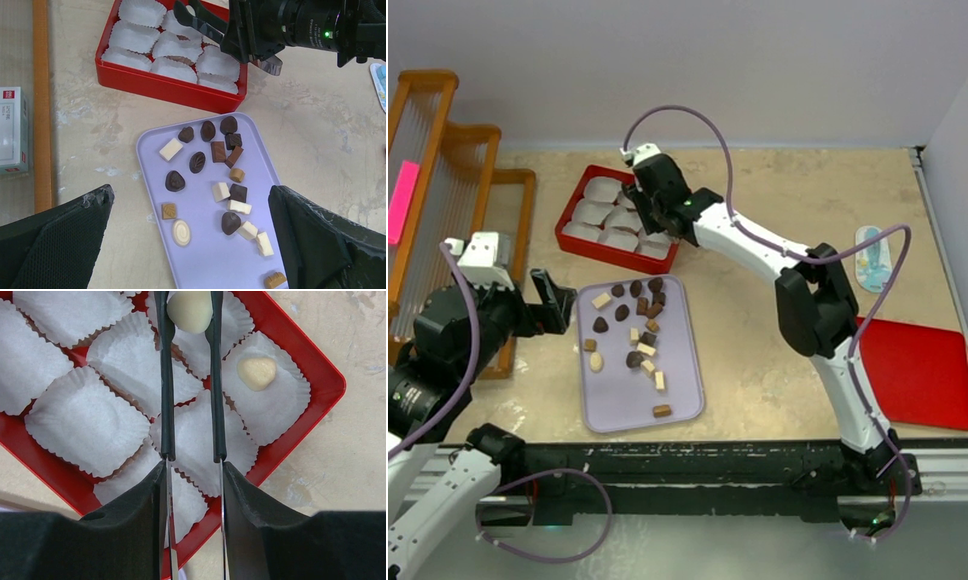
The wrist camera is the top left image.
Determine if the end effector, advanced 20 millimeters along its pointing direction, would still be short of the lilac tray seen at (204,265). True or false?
True.
